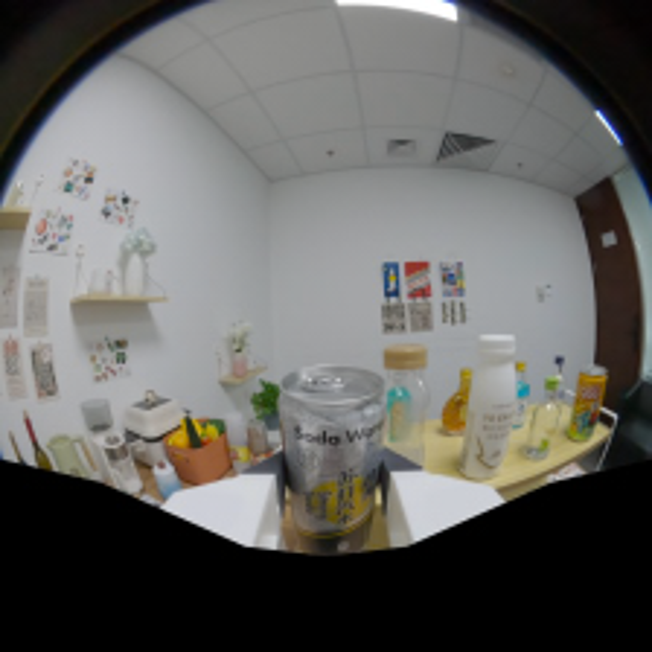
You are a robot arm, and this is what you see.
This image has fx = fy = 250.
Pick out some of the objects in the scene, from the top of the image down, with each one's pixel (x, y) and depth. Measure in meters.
1. white vase: [135, 266]; 0.674 m
2. white plastic bottle: [493, 388]; 0.186 m
3. clear glass bottle: [522, 388]; 0.267 m
4. clear glass bottle: [408, 397]; 0.204 m
5. green potted plant: [263, 403]; 1.408 m
6. clear glass bottle: [455, 408]; 0.300 m
7. brown basket: [208, 464]; 0.613 m

